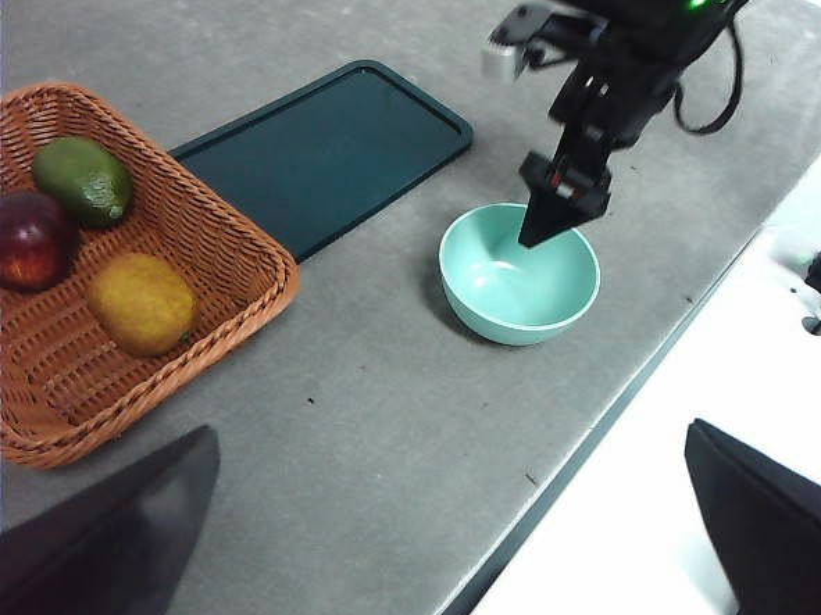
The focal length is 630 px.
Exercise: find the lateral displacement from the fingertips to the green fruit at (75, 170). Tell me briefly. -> Roughly 270 millimeters left.
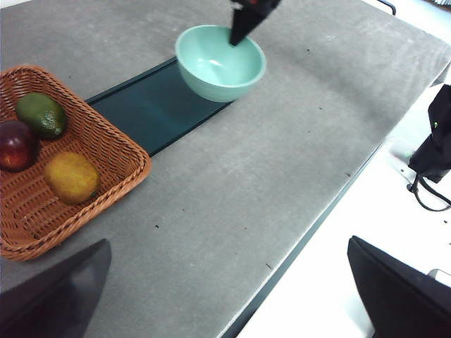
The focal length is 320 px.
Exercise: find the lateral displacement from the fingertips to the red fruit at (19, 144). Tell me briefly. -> Roughly 274 millimeters left.
